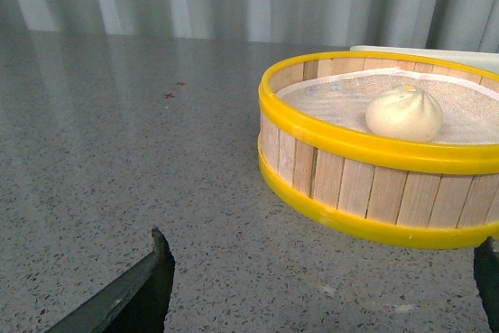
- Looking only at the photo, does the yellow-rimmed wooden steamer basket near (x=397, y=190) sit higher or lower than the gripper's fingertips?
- higher
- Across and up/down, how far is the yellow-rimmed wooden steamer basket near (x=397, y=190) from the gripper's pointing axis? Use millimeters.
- right: 52 mm, down: 34 mm
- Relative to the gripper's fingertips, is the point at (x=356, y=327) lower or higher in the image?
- lower
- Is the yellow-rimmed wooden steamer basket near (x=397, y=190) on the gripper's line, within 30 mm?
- no
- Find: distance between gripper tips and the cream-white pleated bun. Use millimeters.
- 192 mm
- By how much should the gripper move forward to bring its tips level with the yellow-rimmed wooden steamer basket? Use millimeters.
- 93 mm
